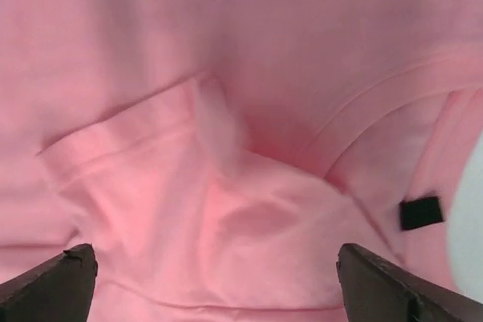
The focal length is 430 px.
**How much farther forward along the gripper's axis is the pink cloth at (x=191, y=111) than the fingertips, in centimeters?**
Approximately 9.6 centimeters.

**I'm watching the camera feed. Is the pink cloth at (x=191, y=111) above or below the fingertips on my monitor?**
Above.

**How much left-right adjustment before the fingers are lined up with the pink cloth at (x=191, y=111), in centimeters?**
Left: 1.3 centimeters.

